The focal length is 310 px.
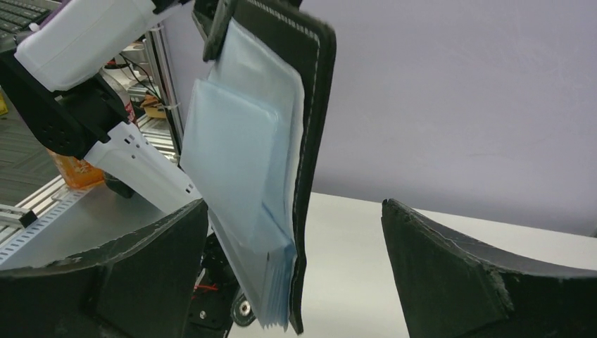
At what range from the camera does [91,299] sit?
0.065 m

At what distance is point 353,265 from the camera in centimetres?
58.5

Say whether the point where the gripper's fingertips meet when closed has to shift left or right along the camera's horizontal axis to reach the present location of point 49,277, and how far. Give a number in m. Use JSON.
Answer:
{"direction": "left", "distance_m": 0.043}

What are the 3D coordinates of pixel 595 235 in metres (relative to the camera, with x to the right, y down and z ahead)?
(0.670, 0.147, 0.680)

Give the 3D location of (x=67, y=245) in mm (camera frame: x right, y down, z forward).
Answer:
(-464, 153, 611)

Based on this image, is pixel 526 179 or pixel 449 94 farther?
pixel 526 179

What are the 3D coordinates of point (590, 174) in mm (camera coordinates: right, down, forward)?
(589, 8, 607)

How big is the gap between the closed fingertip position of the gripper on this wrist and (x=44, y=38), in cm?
33.3

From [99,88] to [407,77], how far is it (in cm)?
51.5

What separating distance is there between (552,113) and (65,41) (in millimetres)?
755

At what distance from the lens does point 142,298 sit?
8.5 centimetres

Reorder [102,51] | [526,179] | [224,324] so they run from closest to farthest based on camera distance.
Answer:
1. [102,51]
2. [224,324]
3. [526,179]

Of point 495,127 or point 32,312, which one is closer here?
point 32,312

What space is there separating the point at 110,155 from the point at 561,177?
0.823 metres

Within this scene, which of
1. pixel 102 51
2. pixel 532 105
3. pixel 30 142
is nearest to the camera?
pixel 102 51

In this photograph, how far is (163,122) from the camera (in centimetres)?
101.9

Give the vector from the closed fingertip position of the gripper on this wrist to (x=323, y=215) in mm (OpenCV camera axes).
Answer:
(62, 86, 543)

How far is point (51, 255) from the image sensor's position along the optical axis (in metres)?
0.590

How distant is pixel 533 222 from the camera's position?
0.703 meters

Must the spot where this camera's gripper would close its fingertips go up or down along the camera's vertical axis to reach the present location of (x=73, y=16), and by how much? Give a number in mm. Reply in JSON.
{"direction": "up", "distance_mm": 165}

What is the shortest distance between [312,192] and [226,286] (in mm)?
358

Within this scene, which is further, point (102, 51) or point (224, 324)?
point (224, 324)

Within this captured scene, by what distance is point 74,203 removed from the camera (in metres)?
0.709

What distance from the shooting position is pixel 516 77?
1.775ft

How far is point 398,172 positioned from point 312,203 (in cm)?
21.3

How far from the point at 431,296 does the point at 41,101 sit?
16.47 inches

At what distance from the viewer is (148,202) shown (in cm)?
71.4
